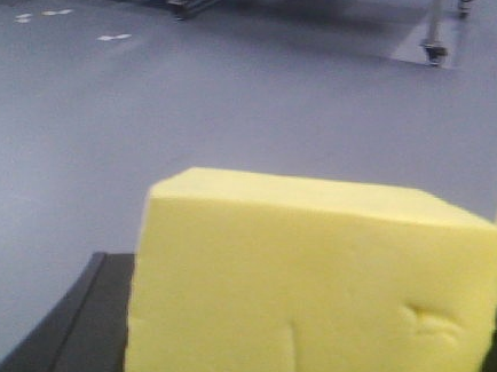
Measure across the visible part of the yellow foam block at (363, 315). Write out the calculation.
Actual span ≈ 5.7 cm
Opposite edges: (130, 294), (495, 327)
Span in the image = sqrt((495 - 130)^2 + (327 - 294)^2) = 366 px
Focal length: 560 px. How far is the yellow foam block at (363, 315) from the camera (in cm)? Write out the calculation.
Distance = focal length * actual span / span in the image = 560 * 5.7 / 366 = 8.7 cm
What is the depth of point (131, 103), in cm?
234.6
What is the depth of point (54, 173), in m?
1.926
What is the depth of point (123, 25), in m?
3.090
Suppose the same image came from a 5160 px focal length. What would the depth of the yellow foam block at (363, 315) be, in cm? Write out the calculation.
Distance = focal length * actual span / span in the image = 5160 * 5.7 / 366 = 80.4 cm
